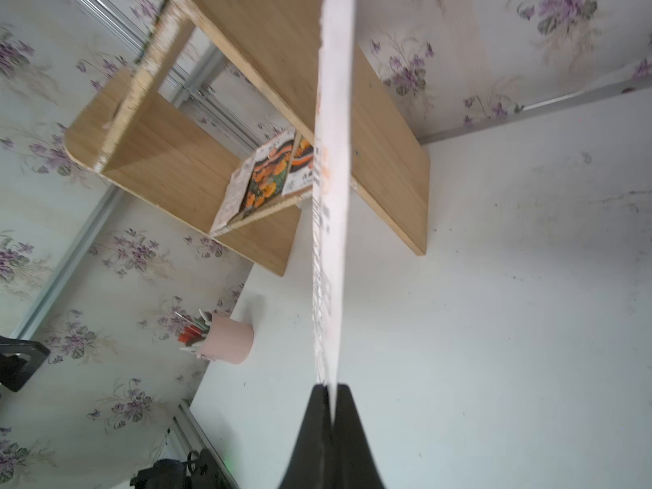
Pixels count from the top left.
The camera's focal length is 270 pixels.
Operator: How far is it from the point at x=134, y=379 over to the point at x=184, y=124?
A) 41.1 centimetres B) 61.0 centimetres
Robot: B
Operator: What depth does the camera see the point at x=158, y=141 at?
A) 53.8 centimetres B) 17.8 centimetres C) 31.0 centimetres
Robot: A
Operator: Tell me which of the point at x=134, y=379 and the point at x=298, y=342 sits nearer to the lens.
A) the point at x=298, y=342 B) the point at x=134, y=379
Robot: A
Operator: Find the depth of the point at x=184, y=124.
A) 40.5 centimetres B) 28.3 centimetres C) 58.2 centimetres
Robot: C
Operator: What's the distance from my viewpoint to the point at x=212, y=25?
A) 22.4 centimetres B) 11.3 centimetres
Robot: A
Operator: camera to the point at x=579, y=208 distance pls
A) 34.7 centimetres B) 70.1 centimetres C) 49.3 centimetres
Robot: A
